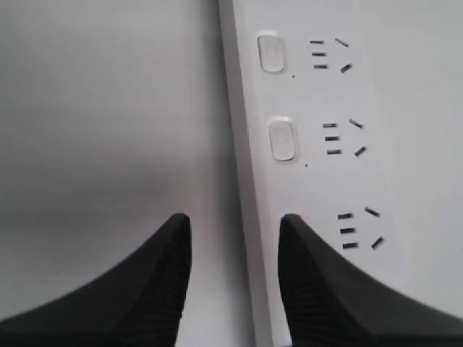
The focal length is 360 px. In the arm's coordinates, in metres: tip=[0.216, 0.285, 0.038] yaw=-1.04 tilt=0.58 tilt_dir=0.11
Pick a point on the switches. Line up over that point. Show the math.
Switches: pixel (281, 139)
Spot straight below the gripper: (203, 247)
Offset right in the picture ≈ 0.029 m
Offset up in the picture ≈ 0.049 m
Picture right, in the arm's axes = (cos(yaw), sin(yaw)) = (cos(-1.04), sin(-1.04)) = (0.506, -0.862)
Picture up, in the arm's axes = (-sin(yaw), cos(yaw)) = (0.862, 0.506)
Move = offset right × picture right + offset up × picture up = 0.029 × (0.506, -0.862) + 0.049 × (0.862, 0.506) = (0.057, 0.000) m
Target = tip + move = (0.216, 0.285) + (0.057, 0.000) = (0.273, 0.285) m
Distance to move = √(0.057² + 0.000²) = 0.057 m
Already lined up (within 0.02 m)? 0.057 ≥ 0.02, so no
